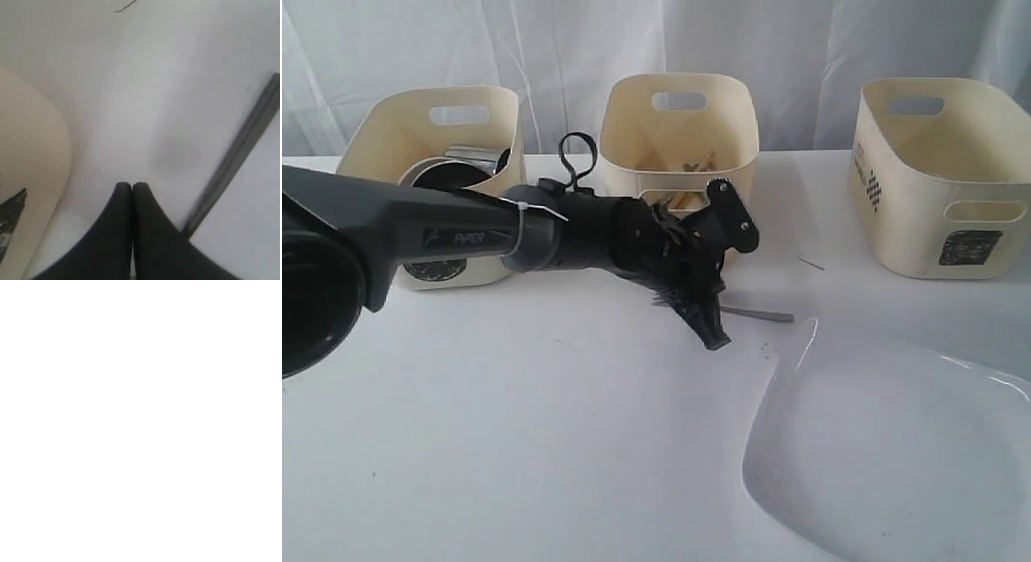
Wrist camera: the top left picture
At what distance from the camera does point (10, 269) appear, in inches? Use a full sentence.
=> Looking through the camera, point (10, 269) is about 5.5 inches away.
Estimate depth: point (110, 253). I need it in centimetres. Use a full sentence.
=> Seen from the camera, point (110, 253) lies at a depth of 7.1 centimetres.
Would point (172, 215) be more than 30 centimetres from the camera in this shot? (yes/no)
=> No
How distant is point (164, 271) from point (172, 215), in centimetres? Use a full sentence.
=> The segment joining point (172, 215) and point (164, 271) has a length of 8.2 centimetres.
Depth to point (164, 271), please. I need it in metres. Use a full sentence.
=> Measured from the camera, point (164, 271) is 0.063 metres away.
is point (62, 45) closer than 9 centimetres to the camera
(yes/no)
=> No
